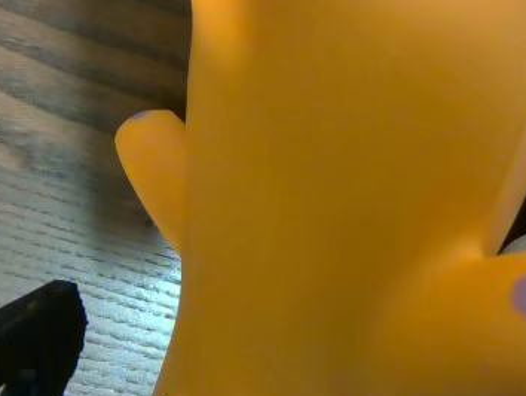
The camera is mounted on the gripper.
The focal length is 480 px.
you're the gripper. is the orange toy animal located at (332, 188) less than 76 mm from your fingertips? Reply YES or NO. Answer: YES.
